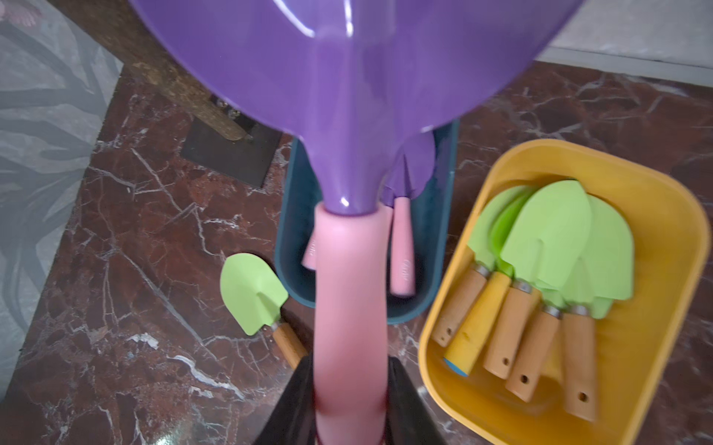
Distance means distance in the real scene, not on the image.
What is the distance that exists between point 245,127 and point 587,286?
424 millimetres

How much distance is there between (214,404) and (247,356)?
7.4 cm

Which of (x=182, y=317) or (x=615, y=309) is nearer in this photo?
(x=615, y=309)

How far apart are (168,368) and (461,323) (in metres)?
0.383

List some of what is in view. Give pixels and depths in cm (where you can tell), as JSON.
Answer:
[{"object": "held purple shovel", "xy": [347, 96]}, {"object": "blue box", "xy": [440, 231], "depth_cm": 23.0}]

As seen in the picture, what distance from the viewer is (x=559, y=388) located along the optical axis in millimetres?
250

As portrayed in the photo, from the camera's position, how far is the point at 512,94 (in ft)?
0.969

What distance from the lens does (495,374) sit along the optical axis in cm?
23.6

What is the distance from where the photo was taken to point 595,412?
209 millimetres

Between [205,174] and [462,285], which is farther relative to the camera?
[205,174]

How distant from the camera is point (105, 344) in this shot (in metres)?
0.368

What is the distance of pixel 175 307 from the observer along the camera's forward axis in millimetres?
352

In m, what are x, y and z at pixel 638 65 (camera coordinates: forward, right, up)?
(0.277, 0.321, 0.164)

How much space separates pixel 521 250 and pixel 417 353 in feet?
0.499

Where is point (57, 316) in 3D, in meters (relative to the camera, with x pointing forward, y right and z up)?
(0.391, -0.454, -0.136)

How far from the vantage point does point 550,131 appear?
0.283 metres

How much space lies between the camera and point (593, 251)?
0.808ft

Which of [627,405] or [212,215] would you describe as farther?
[212,215]
